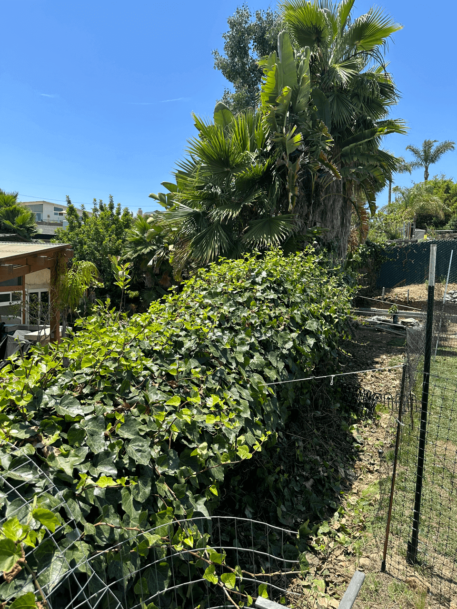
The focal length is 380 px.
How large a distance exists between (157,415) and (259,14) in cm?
2793

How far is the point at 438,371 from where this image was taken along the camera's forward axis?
22.8 ft

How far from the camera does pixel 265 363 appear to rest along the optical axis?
2779 millimetres

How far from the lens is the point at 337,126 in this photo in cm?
856

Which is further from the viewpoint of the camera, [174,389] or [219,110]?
[219,110]

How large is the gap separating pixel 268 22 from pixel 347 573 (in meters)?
27.6

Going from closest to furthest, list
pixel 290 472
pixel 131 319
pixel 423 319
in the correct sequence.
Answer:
pixel 131 319 < pixel 290 472 < pixel 423 319

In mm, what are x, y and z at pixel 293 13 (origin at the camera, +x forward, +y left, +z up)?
(8023, -1370, 6105)

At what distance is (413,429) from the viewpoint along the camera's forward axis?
14.9ft

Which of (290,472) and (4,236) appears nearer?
(290,472)

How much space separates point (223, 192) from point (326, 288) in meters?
3.25

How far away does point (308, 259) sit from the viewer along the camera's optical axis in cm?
518

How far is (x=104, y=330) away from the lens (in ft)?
7.23

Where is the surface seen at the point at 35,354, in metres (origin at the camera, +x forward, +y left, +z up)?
(1.75, 0.88, -0.23)

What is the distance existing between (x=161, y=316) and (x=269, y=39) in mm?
24619

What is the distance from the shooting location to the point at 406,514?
3.18m

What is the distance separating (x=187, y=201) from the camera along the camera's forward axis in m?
7.52

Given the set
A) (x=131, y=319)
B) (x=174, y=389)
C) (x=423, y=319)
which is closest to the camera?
(x=174, y=389)

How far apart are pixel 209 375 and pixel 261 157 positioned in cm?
571

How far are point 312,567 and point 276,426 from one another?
37.6 inches

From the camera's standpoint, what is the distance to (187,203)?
298 inches

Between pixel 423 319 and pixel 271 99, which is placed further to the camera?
pixel 423 319

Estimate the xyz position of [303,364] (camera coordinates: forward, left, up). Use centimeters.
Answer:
(339, -66, -53)
